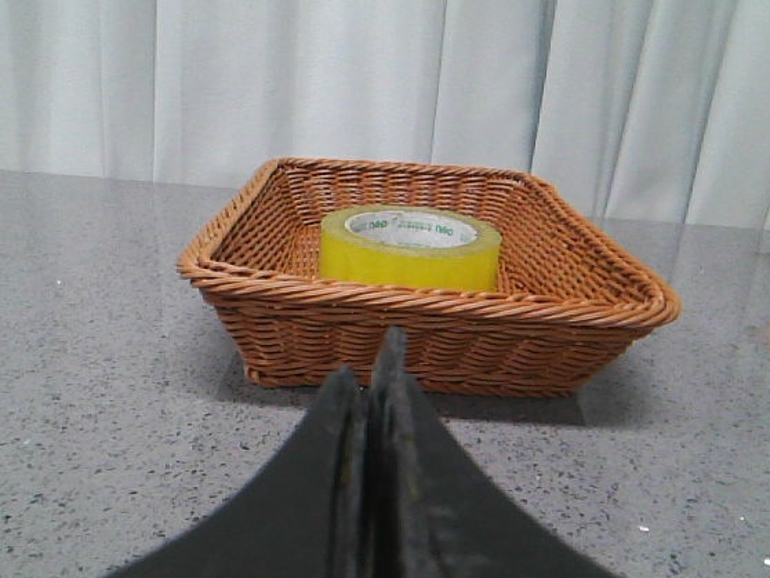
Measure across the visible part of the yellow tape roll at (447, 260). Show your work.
True size ~ 10.3 cm
Edge pixels: (322, 239), (498, 253)
Apparent size = sqrt((498 - 322)**2 + (253 - 239)**2) = 177 px
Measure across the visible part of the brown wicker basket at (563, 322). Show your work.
True size ~ 23.8 cm
Edge pixels: (178, 267), (667, 287)
Apparent size = sqrt((667 - 178)**2 + (287 - 267)**2) = 489 px
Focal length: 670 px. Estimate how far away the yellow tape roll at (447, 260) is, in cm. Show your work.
Distance from the camera = focal length * true size / apparent size = 670 * 10.3 / 177 = 39.0 cm
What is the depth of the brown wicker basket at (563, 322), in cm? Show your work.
Distance from the camera = focal length * true size / apparent size = 670 * 23.8 / 489 = 32.6 cm
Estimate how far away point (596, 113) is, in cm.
75.6
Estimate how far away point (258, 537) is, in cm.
6.7
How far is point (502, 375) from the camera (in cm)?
33.8
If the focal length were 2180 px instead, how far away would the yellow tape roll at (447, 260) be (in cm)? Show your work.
Distance from the camera = focal length * true size / apparent size = 2180 * 10.3 / 177 = 126.9 cm
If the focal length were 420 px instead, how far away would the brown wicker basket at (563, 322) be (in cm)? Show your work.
Distance from the camera = focal length * true size / apparent size = 420 * 23.8 / 489 = 20.4 cm
